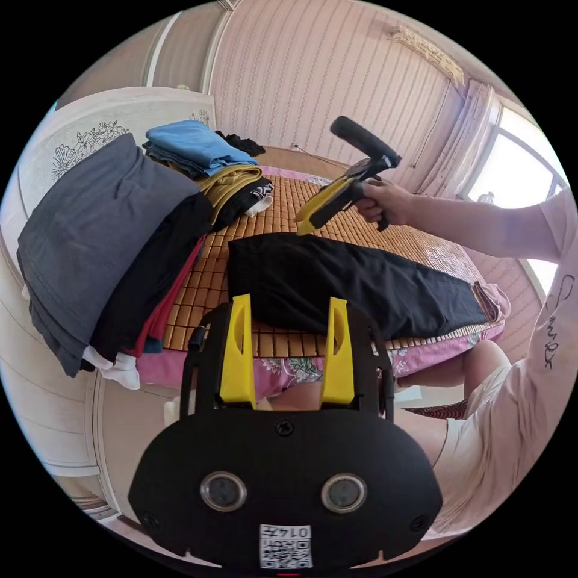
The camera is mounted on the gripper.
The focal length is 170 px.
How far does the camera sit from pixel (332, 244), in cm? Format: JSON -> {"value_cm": 40}
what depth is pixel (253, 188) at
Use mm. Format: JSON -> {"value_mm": 404}
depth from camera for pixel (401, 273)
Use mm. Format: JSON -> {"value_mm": 435}
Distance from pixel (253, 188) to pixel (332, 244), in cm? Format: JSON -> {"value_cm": 26}
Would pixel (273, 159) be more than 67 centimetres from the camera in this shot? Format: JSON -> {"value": true}
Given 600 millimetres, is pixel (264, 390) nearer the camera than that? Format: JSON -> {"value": true}
